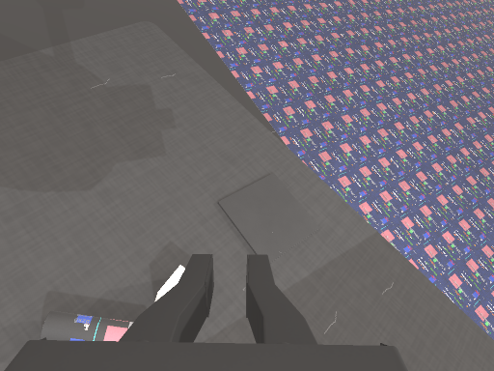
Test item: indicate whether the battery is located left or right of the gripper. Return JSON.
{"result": "left"}
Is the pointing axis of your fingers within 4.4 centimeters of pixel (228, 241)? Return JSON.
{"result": false}
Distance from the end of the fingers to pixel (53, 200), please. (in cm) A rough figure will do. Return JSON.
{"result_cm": 23}
